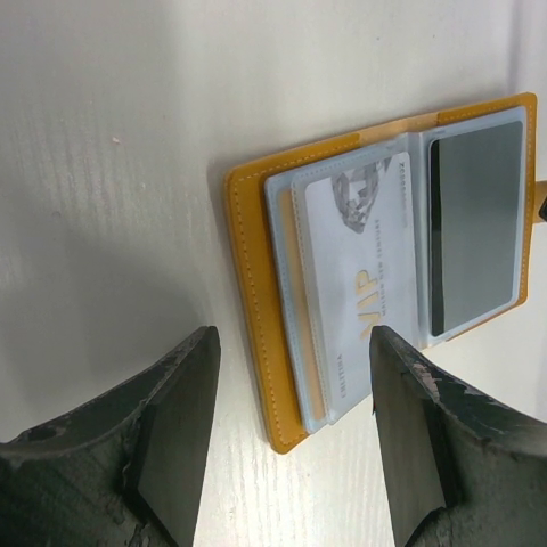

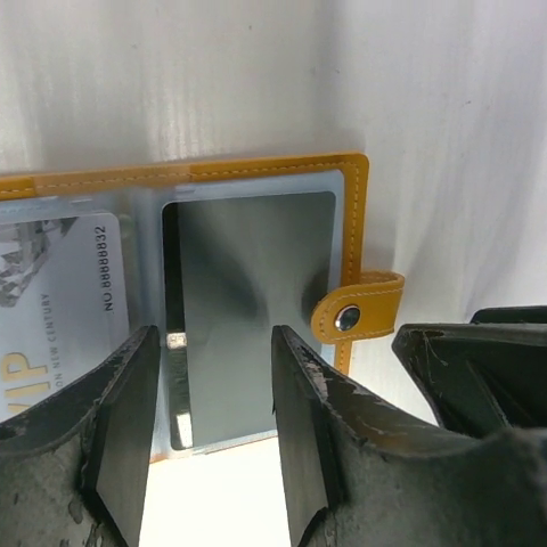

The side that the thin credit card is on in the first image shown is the right.
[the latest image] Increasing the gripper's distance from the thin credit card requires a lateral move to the right.
